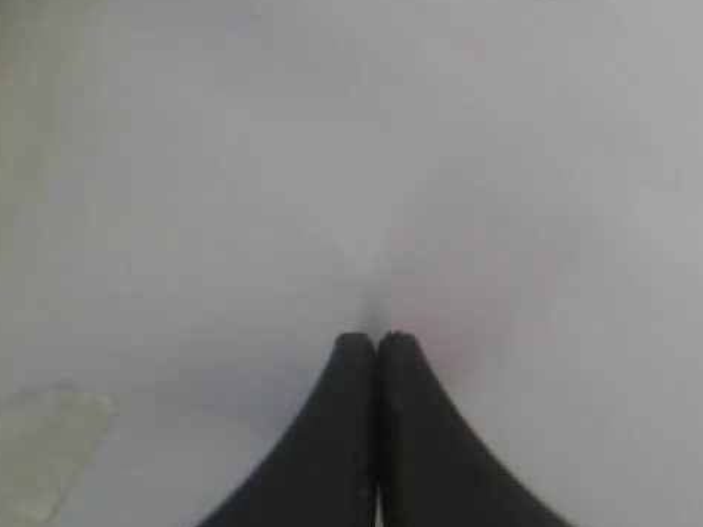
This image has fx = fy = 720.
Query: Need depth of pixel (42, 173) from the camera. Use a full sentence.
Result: The estimated depth of pixel (42, 173) from the camera is 120 mm.
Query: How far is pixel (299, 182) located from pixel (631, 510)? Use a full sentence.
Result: The real-world distance between pixel (299, 182) and pixel (631, 510) is approximately 89 mm.
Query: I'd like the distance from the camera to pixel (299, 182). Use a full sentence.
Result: The picture puts pixel (299, 182) at a depth of 129 mm.
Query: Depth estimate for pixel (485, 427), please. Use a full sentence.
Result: The range from the camera to pixel (485, 427) is 137 mm.
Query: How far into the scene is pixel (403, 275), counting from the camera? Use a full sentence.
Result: Pixel (403, 275) appears at a camera distance of 133 mm.
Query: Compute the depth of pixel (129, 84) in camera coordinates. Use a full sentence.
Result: The distance between the lens and pixel (129, 84) is 123 mm.
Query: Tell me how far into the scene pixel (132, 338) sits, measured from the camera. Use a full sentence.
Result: Pixel (132, 338) lies at roughly 124 mm from the camera.
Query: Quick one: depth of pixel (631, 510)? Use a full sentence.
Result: The depth of pixel (631, 510) is 144 mm.
